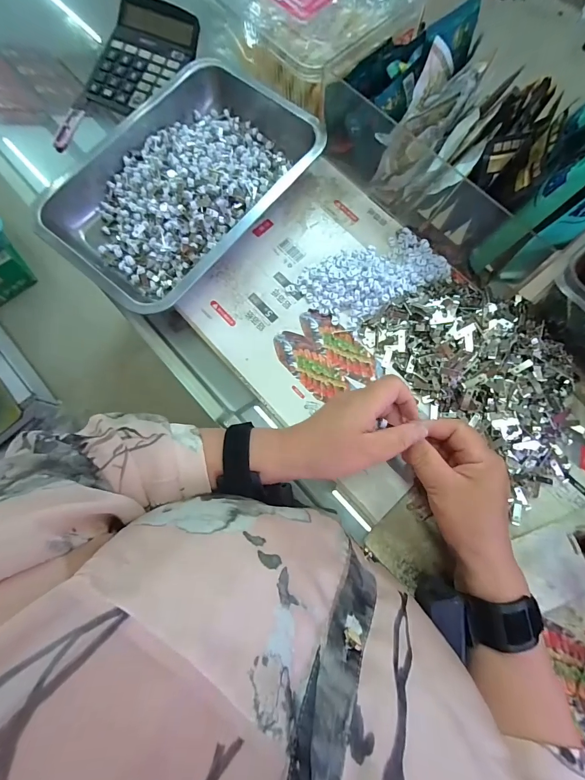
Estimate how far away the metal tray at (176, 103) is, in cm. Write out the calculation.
Opposite edges: (270, 90), (86, 276)
True size ≈ 30.8 cm
Apparent size = √((270 - 86)² + (276 - 90)²) = 262 px
Focal length ≈ 350 px
Depth = focal length × true size / apparent size = 350 × 30.8 / 262 = 41.1 cm
